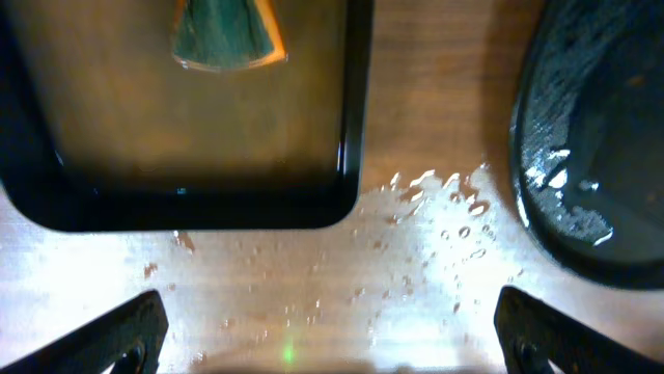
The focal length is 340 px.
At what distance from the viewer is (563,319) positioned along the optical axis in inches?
2.97

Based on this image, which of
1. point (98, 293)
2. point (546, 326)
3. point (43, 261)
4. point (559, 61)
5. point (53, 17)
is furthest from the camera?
point (98, 293)

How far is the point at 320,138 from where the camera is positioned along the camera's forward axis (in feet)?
0.698

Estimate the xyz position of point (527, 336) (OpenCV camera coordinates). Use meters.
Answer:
(0.046, 0.035, 0.080)

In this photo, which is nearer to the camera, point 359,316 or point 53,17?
point 53,17

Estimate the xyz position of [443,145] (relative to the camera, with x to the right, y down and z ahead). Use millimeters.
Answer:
(74, -28, 226)

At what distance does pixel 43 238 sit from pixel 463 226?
0.307 m

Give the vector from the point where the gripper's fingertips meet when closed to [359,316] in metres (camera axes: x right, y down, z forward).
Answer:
(0.025, 0.082, 0.209)

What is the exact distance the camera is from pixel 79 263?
0.248 metres

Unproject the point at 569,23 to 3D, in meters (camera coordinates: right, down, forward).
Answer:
(0.134, -0.094, 0.190)

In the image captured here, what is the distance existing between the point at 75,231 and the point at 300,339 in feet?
0.676

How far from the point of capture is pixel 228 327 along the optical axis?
298mm

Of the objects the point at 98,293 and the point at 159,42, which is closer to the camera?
the point at 159,42

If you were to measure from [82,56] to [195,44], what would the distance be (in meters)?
0.072

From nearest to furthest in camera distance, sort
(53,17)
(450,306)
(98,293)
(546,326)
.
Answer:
(546,326), (53,17), (98,293), (450,306)

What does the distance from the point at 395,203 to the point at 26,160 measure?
0.225 meters

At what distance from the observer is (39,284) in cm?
25.4

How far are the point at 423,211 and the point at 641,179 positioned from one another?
165 mm

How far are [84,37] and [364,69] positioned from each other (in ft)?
0.476

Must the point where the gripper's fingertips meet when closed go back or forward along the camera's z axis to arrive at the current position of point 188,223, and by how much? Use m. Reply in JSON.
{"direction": "forward", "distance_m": 0.104}

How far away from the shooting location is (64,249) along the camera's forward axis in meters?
0.240

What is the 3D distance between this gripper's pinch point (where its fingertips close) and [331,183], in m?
0.137

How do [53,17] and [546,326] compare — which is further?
[53,17]

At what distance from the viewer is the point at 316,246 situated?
10.19 inches

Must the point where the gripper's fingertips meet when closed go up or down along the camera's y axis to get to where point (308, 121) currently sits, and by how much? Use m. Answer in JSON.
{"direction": "up", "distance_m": 0.075}

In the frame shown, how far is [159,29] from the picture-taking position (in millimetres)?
174

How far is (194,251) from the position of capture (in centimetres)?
25.1
